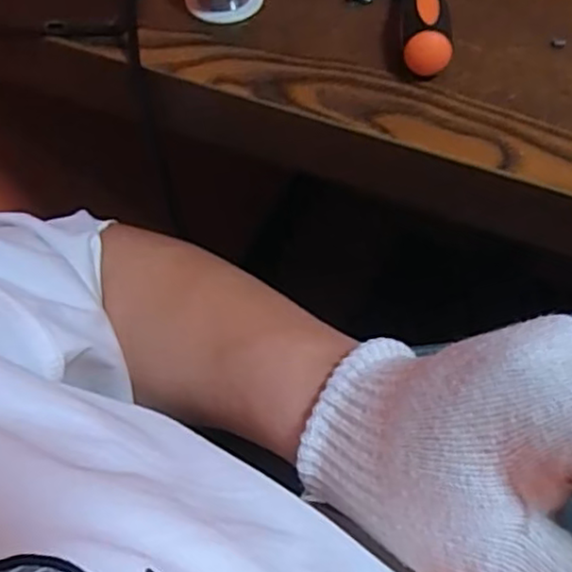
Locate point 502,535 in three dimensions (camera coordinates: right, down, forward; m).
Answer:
(0.060, 0.069, 0.178)

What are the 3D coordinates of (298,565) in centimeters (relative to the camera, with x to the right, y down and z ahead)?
(0.4, 8.3, 19.6)

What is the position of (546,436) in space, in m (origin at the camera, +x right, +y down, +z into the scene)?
(0.064, 0.037, 0.158)

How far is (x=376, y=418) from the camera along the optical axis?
8.34 inches

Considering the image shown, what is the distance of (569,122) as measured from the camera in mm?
327

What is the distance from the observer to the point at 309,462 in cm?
23.5

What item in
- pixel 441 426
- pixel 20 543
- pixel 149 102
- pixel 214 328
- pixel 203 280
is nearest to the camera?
pixel 20 543

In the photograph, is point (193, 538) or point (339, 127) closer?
point (193, 538)

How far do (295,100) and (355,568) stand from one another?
230 millimetres

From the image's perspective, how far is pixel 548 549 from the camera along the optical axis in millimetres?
175

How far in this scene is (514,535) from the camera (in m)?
0.18

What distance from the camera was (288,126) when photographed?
354 millimetres

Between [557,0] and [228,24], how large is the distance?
18.8 centimetres

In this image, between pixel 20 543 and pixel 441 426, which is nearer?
pixel 20 543

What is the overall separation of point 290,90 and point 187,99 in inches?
2.37

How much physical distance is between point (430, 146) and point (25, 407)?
212 mm

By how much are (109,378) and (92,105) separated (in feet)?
0.66

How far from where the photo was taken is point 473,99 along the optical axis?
335 millimetres

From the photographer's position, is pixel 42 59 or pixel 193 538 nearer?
pixel 193 538

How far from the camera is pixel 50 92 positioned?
0.43m

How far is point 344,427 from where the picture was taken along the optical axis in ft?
0.74

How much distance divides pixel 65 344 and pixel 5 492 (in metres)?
0.10

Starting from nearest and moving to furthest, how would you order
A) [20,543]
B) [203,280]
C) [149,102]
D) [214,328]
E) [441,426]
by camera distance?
[20,543] < [441,426] < [214,328] < [203,280] < [149,102]
